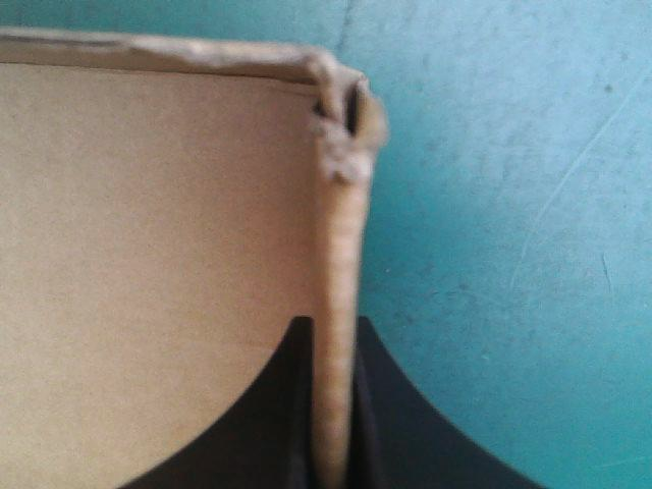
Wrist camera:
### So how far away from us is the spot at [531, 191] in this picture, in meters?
0.153 m.

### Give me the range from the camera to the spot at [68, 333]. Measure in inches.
6.8 in.

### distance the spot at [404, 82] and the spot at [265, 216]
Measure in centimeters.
5.9 cm.

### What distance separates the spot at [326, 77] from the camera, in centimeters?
14.9 cm.

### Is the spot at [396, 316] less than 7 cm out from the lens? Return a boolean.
False

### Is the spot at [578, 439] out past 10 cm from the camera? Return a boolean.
True

